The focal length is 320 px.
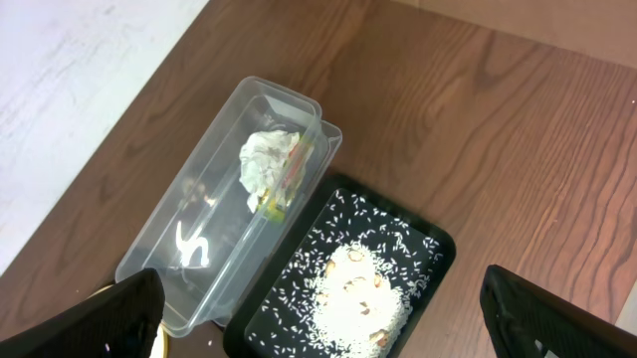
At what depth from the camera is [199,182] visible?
0.457 metres

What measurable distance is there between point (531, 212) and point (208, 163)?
0.423 m

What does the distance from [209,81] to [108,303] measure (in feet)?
1.926

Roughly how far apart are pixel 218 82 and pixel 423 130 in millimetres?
376

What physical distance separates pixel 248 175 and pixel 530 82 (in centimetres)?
41.8

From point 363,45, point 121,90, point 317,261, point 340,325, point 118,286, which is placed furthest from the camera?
point 121,90

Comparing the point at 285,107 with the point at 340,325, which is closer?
the point at 340,325

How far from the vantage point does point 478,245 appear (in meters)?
0.393

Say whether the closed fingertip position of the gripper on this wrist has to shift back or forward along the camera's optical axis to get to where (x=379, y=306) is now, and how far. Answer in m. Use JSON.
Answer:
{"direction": "forward", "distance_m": 0.304}

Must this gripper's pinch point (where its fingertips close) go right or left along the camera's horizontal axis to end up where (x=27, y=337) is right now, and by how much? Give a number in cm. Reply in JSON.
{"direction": "left", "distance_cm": 5.3}

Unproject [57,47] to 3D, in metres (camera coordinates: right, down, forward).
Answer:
(-0.407, -0.205, 0.504)

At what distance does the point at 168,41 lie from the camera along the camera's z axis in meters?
0.647

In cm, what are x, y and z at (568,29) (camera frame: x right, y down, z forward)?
(34.5, -20.2, 43.6)

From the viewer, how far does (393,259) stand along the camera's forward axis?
41.2 centimetres

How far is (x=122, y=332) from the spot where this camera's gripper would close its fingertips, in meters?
0.050

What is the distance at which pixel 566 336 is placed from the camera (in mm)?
63

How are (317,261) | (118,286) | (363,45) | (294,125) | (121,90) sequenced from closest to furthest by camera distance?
(118,286) → (317,261) → (294,125) → (363,45) → (121,90)

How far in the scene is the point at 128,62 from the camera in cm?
60.2

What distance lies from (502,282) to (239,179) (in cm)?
45.0

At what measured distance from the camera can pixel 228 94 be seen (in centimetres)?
57.8

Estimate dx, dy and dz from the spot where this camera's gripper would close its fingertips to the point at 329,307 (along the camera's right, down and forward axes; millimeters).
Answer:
(19, 133, 319)

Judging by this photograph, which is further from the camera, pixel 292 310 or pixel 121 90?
pixel 121 90

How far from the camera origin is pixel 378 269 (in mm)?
413

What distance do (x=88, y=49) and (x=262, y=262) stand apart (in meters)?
0.463

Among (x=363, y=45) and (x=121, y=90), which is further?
(x=121, y=90)

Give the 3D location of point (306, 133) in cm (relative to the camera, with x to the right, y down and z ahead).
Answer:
(-1.2, -5.5, 40.5)

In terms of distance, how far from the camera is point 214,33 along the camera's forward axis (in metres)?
0.639
